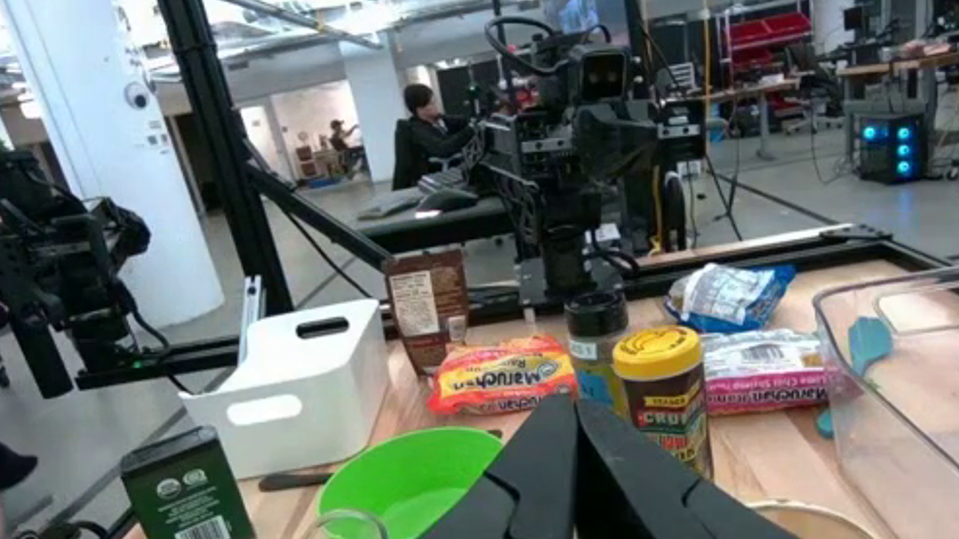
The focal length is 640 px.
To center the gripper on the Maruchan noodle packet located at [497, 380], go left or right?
Left, that's it.
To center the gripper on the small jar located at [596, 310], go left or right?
Right, that's it.
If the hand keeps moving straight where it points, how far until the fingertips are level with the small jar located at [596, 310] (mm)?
318 millimeters along the approach axis.
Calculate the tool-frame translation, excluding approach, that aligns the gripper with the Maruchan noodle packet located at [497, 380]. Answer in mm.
Shift 29 millimeters left and 188 millimeters down.
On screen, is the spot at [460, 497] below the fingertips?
Yes.
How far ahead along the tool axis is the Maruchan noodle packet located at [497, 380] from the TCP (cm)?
39.7 centimeters from the fingertips.
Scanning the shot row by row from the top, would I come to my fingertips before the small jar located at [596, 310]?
No.
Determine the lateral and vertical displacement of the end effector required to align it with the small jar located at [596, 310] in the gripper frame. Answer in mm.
Go 44 millimeters right and 95 millimeters down.
